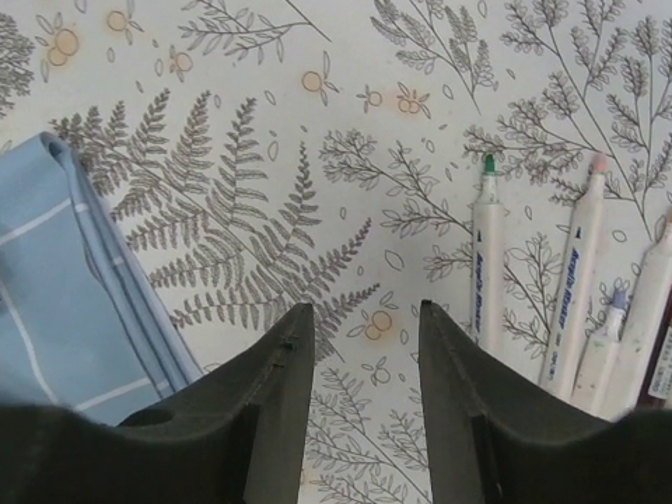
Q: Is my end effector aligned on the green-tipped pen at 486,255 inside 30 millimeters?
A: no
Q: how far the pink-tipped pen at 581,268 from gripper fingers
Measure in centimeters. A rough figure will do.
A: approximately 12 centimeters
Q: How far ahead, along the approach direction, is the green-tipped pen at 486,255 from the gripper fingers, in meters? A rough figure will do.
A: approximately 0.07 meters
